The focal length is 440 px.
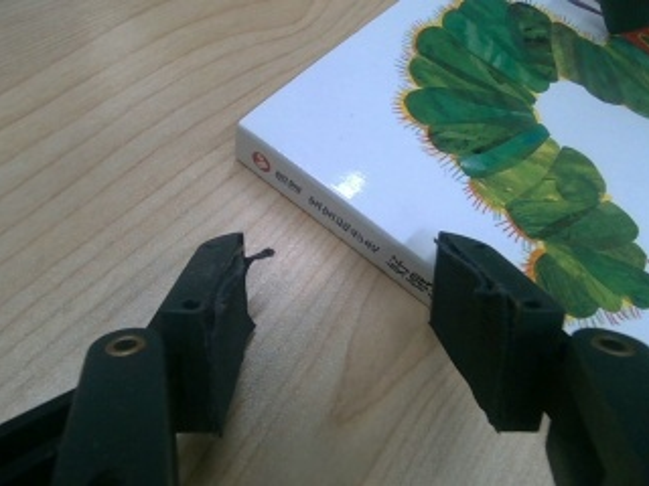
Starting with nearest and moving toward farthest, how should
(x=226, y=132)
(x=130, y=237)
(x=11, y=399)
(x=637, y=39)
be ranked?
1. (x=11, y=399)
2. (x=130, y=237)
3. (x=226, y=132)
4. (x=637, y=39)

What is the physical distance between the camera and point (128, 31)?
144 millimetres

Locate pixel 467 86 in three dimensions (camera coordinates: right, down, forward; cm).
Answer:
(4.6, -5.1, 14.4)

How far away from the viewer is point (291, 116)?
0.402ft

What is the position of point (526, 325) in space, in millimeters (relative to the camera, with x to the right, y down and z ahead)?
(30, 12, 68)

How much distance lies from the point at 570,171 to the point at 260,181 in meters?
0.093

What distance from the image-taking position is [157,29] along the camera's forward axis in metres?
0.147

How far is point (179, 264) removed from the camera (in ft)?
0.369

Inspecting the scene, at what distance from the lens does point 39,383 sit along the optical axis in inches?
3.66

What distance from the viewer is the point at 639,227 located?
0.433 ft

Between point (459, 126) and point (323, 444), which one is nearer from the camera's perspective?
point (323, 444)

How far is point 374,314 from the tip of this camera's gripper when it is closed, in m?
0.016

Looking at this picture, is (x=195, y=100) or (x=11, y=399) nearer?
(x=11, y=399)

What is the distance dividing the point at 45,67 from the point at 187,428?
12.2 centimetres

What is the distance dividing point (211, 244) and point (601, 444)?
71mm

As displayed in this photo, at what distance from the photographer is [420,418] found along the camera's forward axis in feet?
0.354

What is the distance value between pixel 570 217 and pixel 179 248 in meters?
0.109

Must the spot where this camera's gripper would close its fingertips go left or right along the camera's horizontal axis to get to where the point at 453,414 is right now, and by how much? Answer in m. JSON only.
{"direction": "right", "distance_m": 0.029}

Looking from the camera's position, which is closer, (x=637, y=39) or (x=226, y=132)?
(x=226, y=132)

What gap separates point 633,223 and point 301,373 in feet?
0.345

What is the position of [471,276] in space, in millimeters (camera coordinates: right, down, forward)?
(26, 6, 81)

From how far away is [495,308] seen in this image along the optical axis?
7.3 centimetres

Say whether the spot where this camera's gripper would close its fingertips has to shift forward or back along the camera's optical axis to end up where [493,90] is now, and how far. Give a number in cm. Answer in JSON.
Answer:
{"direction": "forward", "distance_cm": 3.2}

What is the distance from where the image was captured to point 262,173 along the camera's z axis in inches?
4.97

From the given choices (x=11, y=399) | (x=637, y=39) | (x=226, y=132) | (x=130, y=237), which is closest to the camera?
(x=11, y=399)

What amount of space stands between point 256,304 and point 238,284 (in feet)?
0.097

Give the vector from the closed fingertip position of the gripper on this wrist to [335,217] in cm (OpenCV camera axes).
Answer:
(0.1, -1.4, 0.6)
